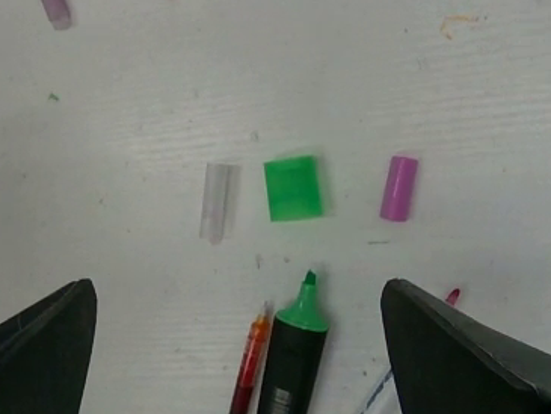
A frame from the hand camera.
Tell me how far into the scene the surface at (107, 404) sits, measured from the camera.
1. 5 inches 2. 3 inches 3. 14 inches 4. 9 inches
3
Tell me how far into the scene the surface at (382, 171) sits, measured from the camera.
1. 6 inches 2. 11 inches
2
Tell me how far into the scene the surface at (424, 153) sits, measured from the camera.
1. 11 inches 2. 6 inches
1
Tell me how far into the scene the surface at (43, 58) sits, measured from the camera.
1. 14 inches 2. 23 inches
1
